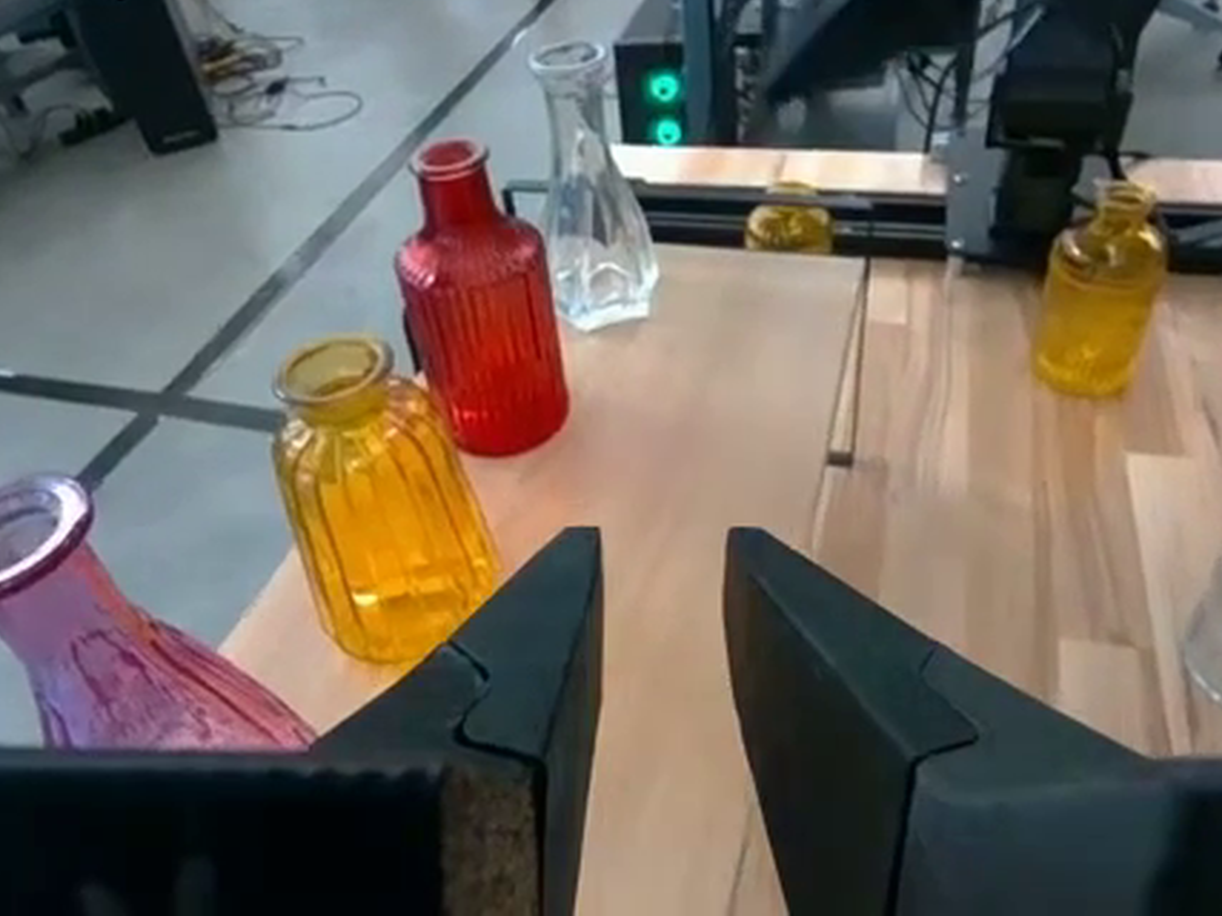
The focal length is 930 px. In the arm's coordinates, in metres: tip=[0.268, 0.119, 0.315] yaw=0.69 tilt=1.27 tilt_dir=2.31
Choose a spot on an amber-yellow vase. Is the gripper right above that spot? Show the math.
Amber-yellow vase: pixel (396, 545)
Spot straight below the gripper: below the image
Error right in the image ≈ -0.090 m
Error up in the image ≈ 0.131 m
Image right, in the arm's axes = (cos(yaw), sin(yaw)) = (cos(0.69), sin(0.69)) = (0.771, 0.637)
Image up, in the arm's axes = (-sin(yaw), cos(yaw)) = (-0.637, 0.771)
Move = error right × image right + error up × image up = -0.090 × (0.771, 0.637) + 0.131 × (-0.637, 0.771) = (-0.153, 0.044) m
New position = tip + move = (0.268, 0.119) + (-0.153, 0.044) = (0.115, 0.163) m
Distance to move = √((-0.153)² + 0.044²) = 0.159 m
Lined up (within 0.02 m)? 0.159 ≥ 0.02, so no
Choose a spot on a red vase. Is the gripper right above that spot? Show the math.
Red vase: pixel (473, 259)
Spot straight below the gripper: below the image
Error right in the image ≈ -0.066 m
Error up in the image ≈ 0.239 m
Image right, in the arm's axes = (cos(yaw), sin(yaw)) = (cos(0.69), sin(0.69)) = (0.771, 0.637)
Image up, in the arm's axes = (-sin(yaw), cos(yaw)) = (-0.637, 0.771)
Move = error right × image right + error up × image up = -0.066 × (0.771, 0.637) + 0.239 × (-0.637, 0.771) = (-0.203, 0.142) m
New position = tip + move = (0.268, 0.119) + (-0.203, 0.142) = (0.065, 0.261) m
Distance to move = √((-0.203)² + 0.142²) = 0.248 m
Lined up (within 0.02 m)? 0.248 ≥ 0.02, so no
